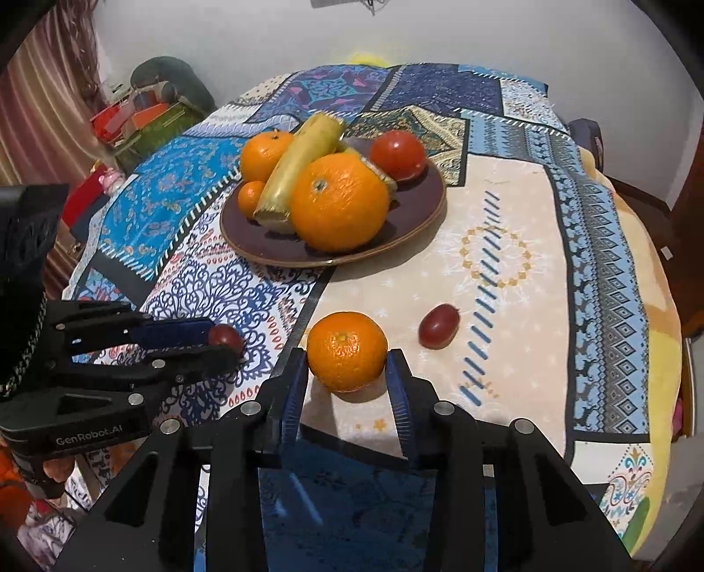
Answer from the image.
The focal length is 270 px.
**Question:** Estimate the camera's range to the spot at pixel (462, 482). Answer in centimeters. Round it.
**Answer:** 5 centimeters

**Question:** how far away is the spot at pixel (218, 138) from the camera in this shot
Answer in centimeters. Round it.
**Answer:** 36 centimeters

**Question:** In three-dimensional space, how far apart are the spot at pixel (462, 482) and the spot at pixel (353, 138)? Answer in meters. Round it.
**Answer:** 0.31 meters

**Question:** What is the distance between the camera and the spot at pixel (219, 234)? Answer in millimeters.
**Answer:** 220 millimeters

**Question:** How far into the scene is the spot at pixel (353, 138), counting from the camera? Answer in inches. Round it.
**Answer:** 10 inches

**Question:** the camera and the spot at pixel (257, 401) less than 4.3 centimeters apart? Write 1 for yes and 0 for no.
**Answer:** 0

